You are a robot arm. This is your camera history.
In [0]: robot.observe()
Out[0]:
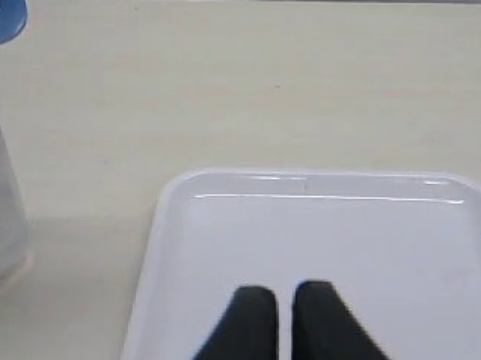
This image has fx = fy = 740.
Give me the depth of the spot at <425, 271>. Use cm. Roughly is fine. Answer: about 40 cm
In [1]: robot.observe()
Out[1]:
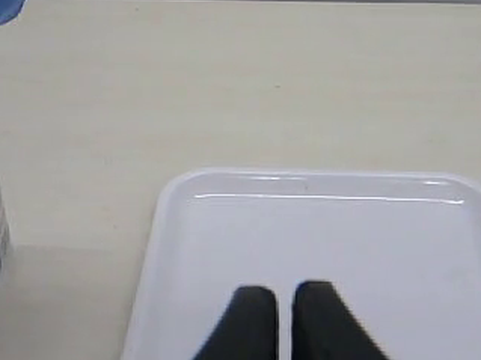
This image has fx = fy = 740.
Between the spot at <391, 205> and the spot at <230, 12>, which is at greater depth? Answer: the spot at <230, 12>
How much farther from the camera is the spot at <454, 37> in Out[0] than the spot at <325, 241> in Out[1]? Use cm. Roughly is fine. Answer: 22 cm
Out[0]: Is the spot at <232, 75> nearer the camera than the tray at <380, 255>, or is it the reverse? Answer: the tray at <380, 255>
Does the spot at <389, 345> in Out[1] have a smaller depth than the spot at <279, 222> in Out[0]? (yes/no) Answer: yes
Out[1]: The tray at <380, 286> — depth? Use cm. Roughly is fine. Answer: about 39 cm
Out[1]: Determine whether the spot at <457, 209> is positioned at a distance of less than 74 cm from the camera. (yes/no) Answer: yes
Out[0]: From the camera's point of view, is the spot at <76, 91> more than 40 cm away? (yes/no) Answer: yes
